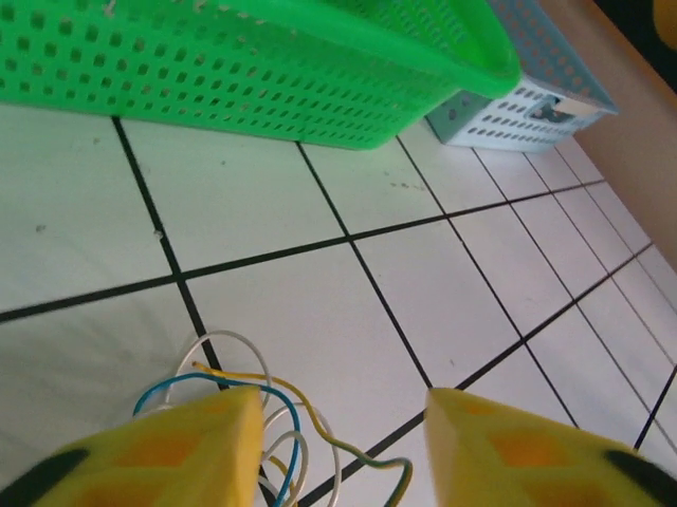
**What is the current distance between the fingertips and the green basket at (x=340, y=73), in centimetres?**
15.2

**What is the current distance between the fingertips and the blue basket at (x=557, y=99), in centimetres?**
33.4

